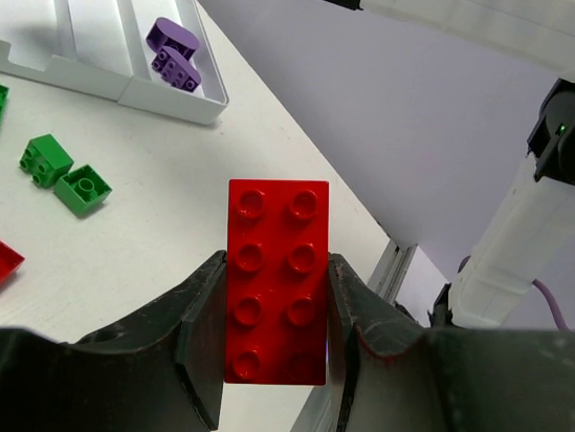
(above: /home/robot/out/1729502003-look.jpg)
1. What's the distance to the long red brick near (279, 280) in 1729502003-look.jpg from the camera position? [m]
0.126
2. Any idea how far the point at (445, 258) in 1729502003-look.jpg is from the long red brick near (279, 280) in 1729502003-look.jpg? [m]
0.707
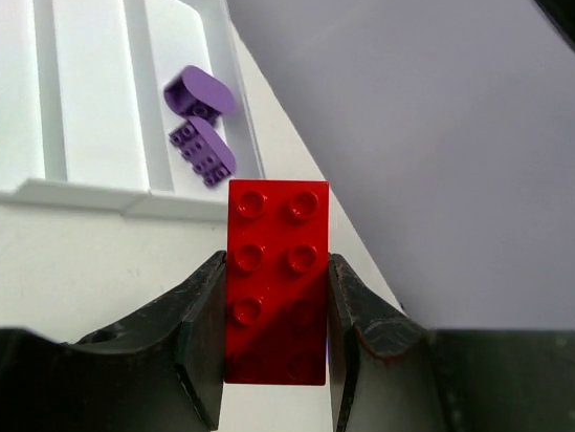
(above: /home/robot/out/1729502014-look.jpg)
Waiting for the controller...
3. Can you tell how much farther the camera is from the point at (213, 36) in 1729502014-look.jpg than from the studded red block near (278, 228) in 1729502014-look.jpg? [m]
0.340
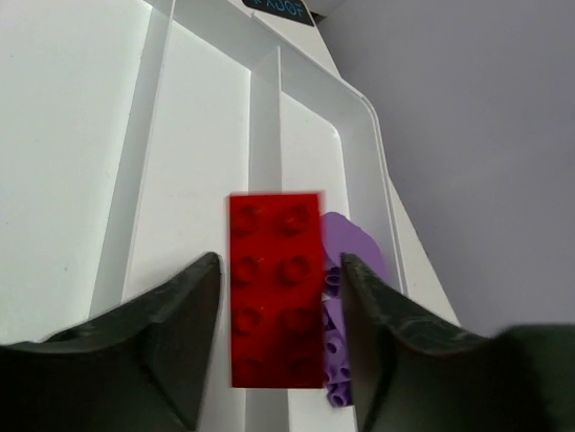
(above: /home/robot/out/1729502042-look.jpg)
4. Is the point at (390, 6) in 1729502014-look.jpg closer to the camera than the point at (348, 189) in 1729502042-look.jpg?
no
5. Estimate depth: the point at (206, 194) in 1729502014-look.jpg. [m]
0.392
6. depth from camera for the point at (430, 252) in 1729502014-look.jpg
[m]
0.628
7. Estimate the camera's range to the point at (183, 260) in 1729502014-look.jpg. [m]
0.349
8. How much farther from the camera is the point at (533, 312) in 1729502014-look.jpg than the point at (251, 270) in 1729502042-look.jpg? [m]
0.468
